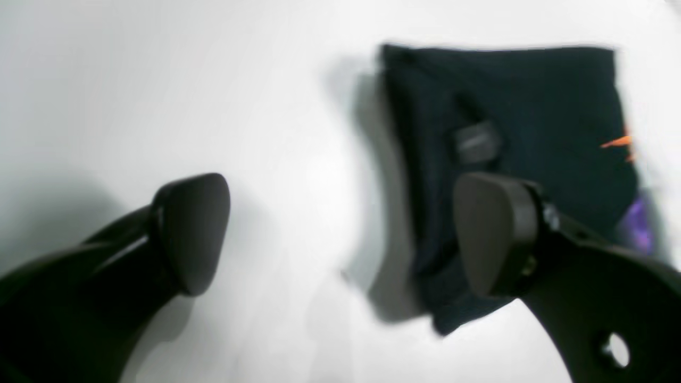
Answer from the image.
<question>Give the depth of the spot at <136, 84> relative to the camera.</question>
<answer>19.6 cm</answer>
<question>how about the spot at <404, 258>, is it farther than 50 cm from the camera
True or false?</question>
<answer>false</answer>
<question>Are the camera and the spot at <427, 268> separated by more than 10 cm? True or false?</question>
<answer>true</answer>
<question>Say whether the spot at <329, 204> is located less than 8.6 cm from the camera that shot this. True or false?</question>
<answer>false</answer>
<question>How far is the spot at <360, 225> from where the picture was taken?</question>
<answer>20.1 cm</answer>
